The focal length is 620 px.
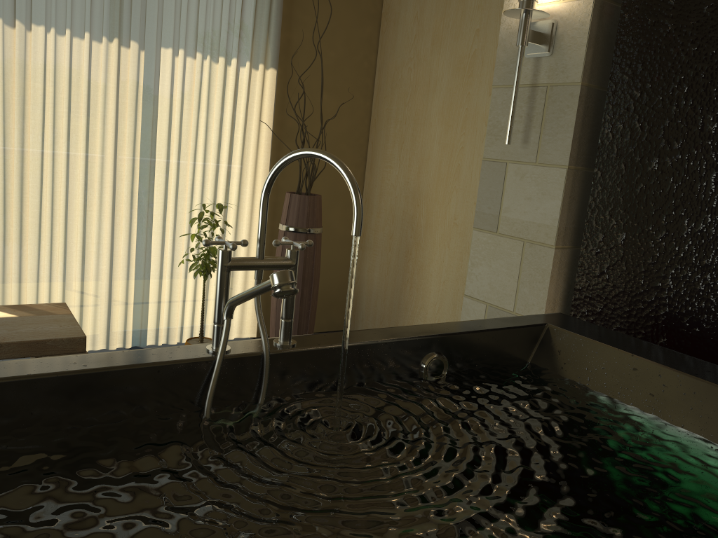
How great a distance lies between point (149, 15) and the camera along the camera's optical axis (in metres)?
3.15

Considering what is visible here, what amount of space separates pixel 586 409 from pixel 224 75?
8.74ft

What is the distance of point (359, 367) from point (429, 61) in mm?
2456

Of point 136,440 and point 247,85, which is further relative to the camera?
point 247,85

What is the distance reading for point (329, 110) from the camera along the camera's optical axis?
3.85 metres

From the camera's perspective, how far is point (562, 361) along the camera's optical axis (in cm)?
181

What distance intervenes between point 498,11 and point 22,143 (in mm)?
2389

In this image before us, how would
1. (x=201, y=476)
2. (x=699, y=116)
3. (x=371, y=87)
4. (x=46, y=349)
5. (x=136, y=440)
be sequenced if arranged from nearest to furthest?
(x=201, y=476), (x=136, y=440), (x=699, y=116), (x=46, y=349), (x=371, y=87)

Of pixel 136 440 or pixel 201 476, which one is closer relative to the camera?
pixel 201 476

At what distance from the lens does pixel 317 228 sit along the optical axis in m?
3.06

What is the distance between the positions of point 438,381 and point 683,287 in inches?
37.2

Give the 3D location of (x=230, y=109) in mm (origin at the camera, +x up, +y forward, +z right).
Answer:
(840, 3478, -720)

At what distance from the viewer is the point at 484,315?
2.74 meters

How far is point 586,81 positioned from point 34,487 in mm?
2166

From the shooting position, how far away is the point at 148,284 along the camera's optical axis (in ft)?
11.2

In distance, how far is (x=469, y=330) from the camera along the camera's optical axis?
68.7 inches

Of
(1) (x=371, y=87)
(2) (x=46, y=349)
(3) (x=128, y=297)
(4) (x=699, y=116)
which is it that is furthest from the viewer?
(1) (x=371, y=87)

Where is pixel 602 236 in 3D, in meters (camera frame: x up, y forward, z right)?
(0.08, 2.26, 0.88)

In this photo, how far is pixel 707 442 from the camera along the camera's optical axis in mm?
1430

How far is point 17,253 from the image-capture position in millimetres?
3041

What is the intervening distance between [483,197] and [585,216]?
0.45 meters

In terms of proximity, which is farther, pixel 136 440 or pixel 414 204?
pixel 414 204

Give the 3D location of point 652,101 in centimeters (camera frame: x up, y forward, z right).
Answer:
(53, 209, 99)
